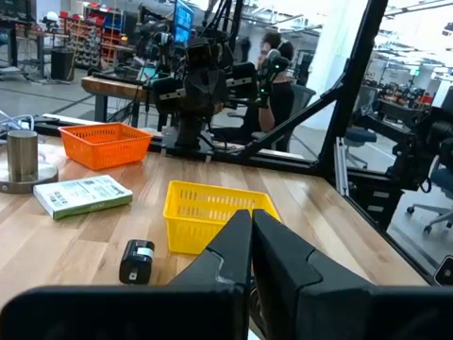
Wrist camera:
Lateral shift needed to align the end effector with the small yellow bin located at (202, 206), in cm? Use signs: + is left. 5.3
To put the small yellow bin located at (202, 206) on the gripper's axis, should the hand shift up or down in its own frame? down
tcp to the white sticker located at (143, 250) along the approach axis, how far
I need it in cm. 19.4
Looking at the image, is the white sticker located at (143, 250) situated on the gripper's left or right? left
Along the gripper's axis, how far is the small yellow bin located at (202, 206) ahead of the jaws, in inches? 13.5
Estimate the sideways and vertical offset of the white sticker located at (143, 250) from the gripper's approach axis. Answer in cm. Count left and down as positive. [10.5, 14.3]
